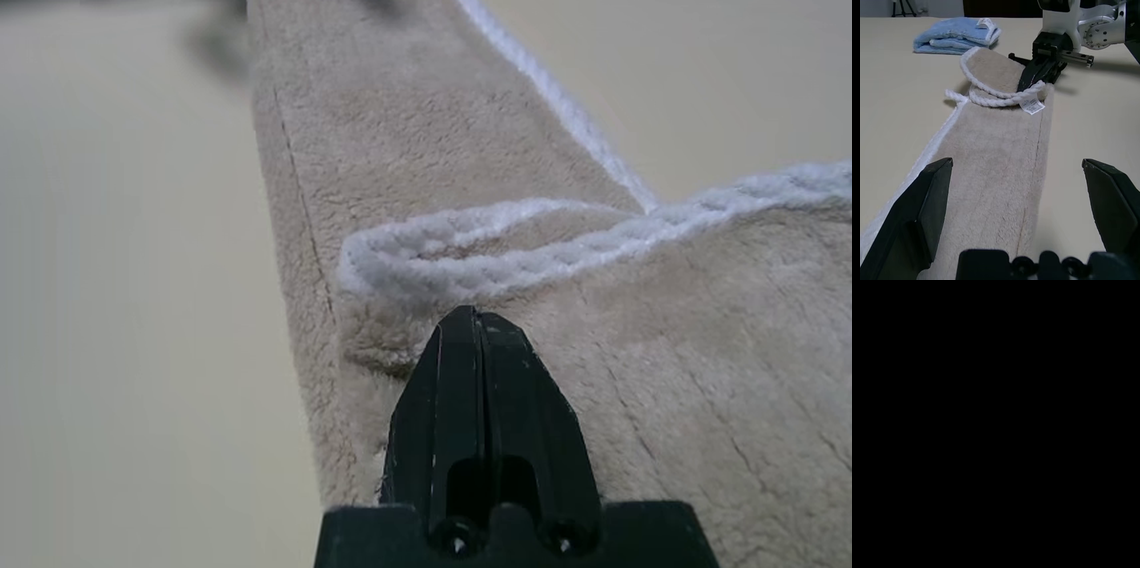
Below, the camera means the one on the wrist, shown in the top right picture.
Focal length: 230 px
The small white tag at [1032, 105] lies at a distance from point [920, 221] of about 24.6 centimeters.
In this image, the depth of the small white tag at [1032, 105] is roughly 29.9 centimeters.
Measured from the camera, the closer of point [955, 203] and point [920, 221] is point [920, 221].
The z-distance from the camera to point [1021, 221] is 18.1 centimeters.
